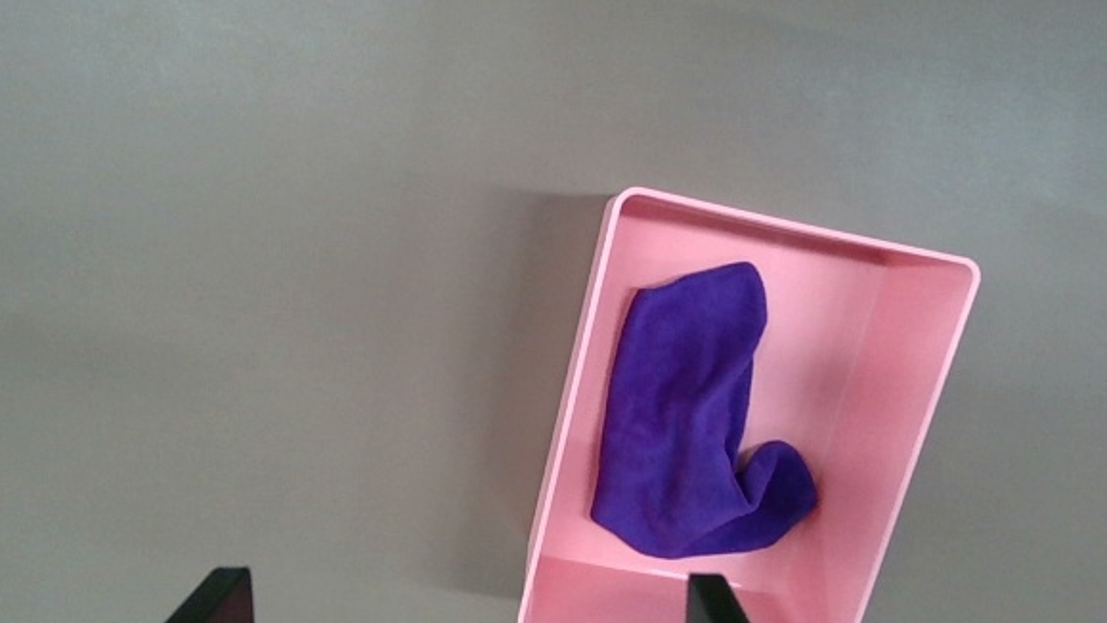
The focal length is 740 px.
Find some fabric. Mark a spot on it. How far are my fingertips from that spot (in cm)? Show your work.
Where the fingertips would meet: at (477, 589), depth ≈ 16.4 cm
Fabric: at (677, 497), depth ≈ 57.0 cm
Ahead = object depth - fingertip depth = 57.0 - 16.4 = 40.6 cm
Right of the fingertips ≈ 12.7 cm
Down from the fingertips ≈ 7.7 cm
Distance = √(ahead² + right² + down²) = √(40.6² + 12.7² + 7.7²) = 43.2 cm
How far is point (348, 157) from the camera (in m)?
0.540
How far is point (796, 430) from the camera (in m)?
0.594
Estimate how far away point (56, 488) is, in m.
0.595
